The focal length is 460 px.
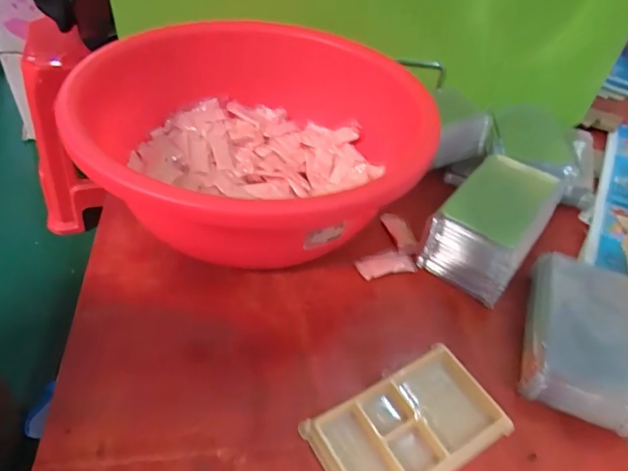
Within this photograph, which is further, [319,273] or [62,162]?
[62,162]

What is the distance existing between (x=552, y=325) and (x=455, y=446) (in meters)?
0.12

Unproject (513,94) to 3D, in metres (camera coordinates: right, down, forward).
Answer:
(0.253, -0.179, 0.589)

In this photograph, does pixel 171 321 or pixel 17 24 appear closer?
pixel 171 321

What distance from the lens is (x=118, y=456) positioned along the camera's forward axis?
1.009ft

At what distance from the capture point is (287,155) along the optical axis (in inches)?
19.81

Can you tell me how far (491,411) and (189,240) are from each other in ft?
0.86

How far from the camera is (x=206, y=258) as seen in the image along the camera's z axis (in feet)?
1.32

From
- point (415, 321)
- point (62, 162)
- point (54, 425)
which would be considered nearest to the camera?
point (54, 425)

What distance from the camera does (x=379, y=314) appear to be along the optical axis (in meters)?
0.40

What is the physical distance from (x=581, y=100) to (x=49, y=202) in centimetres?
134.4

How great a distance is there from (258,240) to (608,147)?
1.597ft

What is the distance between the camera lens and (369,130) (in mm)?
491

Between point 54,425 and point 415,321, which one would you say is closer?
point 54,425

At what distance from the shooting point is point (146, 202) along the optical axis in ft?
1.06

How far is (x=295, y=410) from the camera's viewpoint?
0.34 meters

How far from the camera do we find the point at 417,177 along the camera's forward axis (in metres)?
0.35

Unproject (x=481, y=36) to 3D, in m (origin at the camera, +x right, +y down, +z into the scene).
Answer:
(0.180, -0.212, 0.497)

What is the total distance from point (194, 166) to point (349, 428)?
30.4 cm

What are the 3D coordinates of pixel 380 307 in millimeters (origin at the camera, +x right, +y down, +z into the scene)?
(58, 63, 407)

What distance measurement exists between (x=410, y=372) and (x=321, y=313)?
8.8 cm

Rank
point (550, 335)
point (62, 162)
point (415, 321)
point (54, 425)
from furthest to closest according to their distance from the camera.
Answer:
point (62, 162)
point (415, 321)
point (550, 335)
point (54, 425)

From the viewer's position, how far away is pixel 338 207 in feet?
1.03
